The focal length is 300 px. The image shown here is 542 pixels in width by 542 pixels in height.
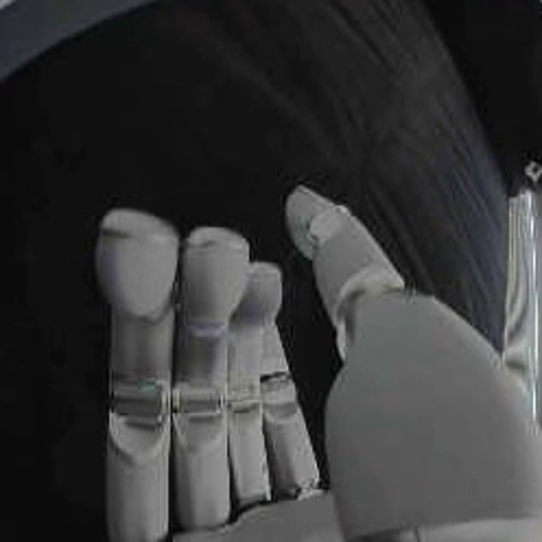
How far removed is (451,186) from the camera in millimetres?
1206

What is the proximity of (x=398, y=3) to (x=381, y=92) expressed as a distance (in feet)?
2.02

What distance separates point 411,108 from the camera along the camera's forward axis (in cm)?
106.7

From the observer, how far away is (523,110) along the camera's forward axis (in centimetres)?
157.8

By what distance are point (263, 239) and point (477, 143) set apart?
1.78m

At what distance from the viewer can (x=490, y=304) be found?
1.42 metres

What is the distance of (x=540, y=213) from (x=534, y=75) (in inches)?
36.24

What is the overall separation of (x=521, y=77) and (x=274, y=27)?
193.0cm

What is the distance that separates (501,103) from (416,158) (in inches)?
56.96

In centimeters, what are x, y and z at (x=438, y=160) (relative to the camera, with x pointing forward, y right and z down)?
(115.7, 72.5, -42.0)

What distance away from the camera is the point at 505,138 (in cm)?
182.2

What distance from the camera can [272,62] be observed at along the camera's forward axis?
67.7 centimetres

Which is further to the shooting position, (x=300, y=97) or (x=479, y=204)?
(x=479, y=204)

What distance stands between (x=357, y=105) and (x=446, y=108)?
838 mm

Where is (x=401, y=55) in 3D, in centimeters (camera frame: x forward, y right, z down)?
(107.3, 51.5, -75.8)

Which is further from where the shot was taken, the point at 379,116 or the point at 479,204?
the point at 479,204

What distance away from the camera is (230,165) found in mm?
585

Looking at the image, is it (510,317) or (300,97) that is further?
(510,317)

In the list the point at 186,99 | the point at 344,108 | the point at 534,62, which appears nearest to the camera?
the point at 186,99

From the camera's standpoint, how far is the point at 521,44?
1286mm

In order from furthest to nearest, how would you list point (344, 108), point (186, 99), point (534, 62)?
point (534, 62), point (344, 108), point (186, 99)

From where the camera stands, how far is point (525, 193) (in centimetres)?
203.2

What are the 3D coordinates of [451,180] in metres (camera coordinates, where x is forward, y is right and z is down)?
(1.219, 0.838, -0.375)
